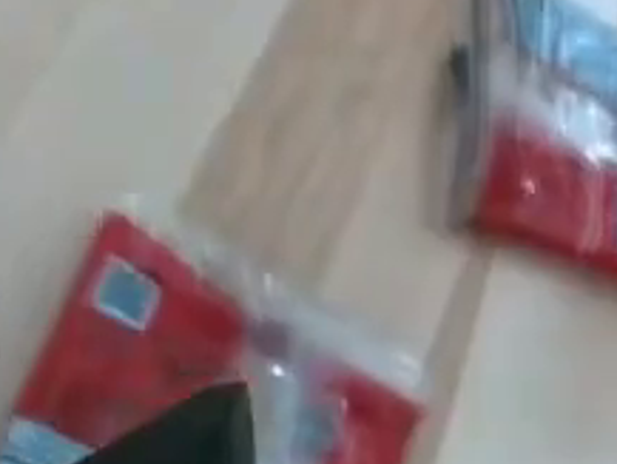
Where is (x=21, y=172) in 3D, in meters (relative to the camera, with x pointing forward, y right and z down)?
(0.213, -0.064, -0.013)

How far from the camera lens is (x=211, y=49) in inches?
9.74

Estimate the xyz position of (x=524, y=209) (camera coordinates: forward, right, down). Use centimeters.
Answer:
(29.8, 7.1, -0.7)

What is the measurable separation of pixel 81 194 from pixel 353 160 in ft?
0.280

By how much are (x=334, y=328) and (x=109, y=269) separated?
0.072 metres

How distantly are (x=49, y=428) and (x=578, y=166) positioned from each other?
197mm

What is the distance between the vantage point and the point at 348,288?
10.59 inches

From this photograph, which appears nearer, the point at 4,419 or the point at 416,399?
the point at 4,419

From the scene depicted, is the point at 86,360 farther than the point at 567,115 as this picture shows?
No

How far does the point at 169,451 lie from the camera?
0.086m

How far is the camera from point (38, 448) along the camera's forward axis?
0.202 metres

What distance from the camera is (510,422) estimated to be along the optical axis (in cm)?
30.8

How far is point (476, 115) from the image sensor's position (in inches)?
11.67

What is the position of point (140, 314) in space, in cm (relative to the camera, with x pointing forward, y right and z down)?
(22.2, -3.9, 2.0)

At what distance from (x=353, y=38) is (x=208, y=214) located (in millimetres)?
75

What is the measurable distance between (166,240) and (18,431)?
0.058m

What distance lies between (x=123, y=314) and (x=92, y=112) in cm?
4.9

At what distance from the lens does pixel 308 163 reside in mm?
263

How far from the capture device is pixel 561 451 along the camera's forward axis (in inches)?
12.60

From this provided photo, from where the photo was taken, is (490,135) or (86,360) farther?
(490,135)

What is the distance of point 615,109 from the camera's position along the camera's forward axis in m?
0.332
